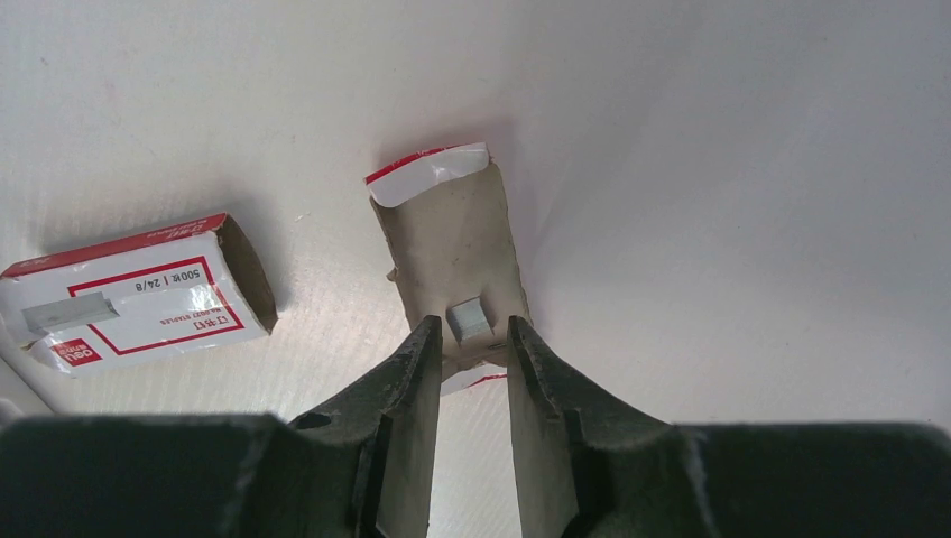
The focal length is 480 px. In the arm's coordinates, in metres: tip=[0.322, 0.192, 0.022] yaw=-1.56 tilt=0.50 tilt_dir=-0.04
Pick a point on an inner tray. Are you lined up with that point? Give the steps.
Inner tray: at (455, 252)
Going straight down, the gripper lands at: (473, 315)
Error right in the image: about -0.005 m
Error up in the image: about 0.021 m
Image right, in the arm's axes = (cos(yaw), sin(yaw)) = (cos(-1.56), sin(-1.56)) = (0.011, -1.000)
Image up, in the arm's axes = (-sin(yaw), cos(yaw)) = (1.000, 0.011)
Move = error right * image right + error up * image up = -0.005 * (0.011, -1.000) + 0.021 * (1.000, 0.011) = (0.021, 0.005) m
Goal = tip + move = (0.322, 0.192) + (0.021, 0.005) = (0.343, 0.197) m
Length of the move = sqrt(0.021^2 + 0.005^2) = 0.022 m
Lined up (within 0.02 m)? 0.022 >= 0.02, so no
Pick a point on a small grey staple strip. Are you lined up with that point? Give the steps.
Small grey staple strip: at (470, 321)
Going straight down, the gripper lands at: (473, 315)
Error right in the image: about -0.001 m
Error up in the image: about -0.002 m
Image right, in the arm's axes = (cos(yaw), sin(yaw)) = (cos(-1.56), sin(-1.56)) = (0.011, -1.000)
Image up, in the arm's axes = (-sin(yaw), cos(yaw)) = (1.000, 0.011)
Move = error right * image right + error up * image up = -0.001 * (0.011, -1.000) + (-0.002) * (1.000, 0.011) = (-0.002, 0.001) m
Goal = tip + move = (0.322, 0.192) + (-0.002, 0.001) = (0.320, 0.193) m
Length of the move = sqrt((-0.002)^2 + 0.001^2) = 0.002 m
Lined up (within 0.02 m)? 0.002 < 0.02, so yes
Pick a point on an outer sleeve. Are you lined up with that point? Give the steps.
Outer sleeve: at (135, 294)
Going straight down, the gripper lands at: (473, 315)
Error right in the image: about -0.098 m
Error up in the image: about 0.013 m
Image right, in the arm's axes = (cos(yaw), sin(yaw)) = (cos(-1.56), sin(-1.56)) = (0.011, -1.000)
Image up, in the arm's axes = (-sin(yaw), cos(yaw)) = (1.000, 0.011)
Move = error right * image right + error up * image up = -0.098 * (0.011, -1.000) + 0.013 * (1.000, 0.011) = (0.012, 0.098) m
Goal = tip + move = (0.322, 0.192) + (0.012, 0.098) = (0.334, 0.290) m
Length of the move = sqrt(0.012^2 + 0.098^2) = 0.099 m
Lined up (within 0.02 m)? 0.099 >= 0.02, so no
